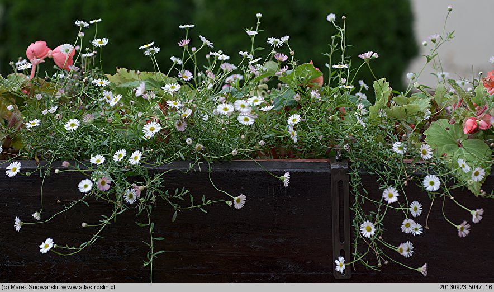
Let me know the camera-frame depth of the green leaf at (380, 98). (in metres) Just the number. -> 1.043
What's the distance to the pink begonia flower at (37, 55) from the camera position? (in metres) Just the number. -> 1.100
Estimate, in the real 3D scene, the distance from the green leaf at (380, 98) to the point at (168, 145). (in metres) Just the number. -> 0.325
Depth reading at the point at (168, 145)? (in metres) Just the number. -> 1.005
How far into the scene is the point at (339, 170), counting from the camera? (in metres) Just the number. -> 0.974
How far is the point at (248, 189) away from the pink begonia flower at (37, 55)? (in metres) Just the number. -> 0.410
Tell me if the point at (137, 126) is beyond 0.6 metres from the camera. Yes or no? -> Yes.
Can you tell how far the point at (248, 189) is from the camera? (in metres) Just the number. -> 0.985
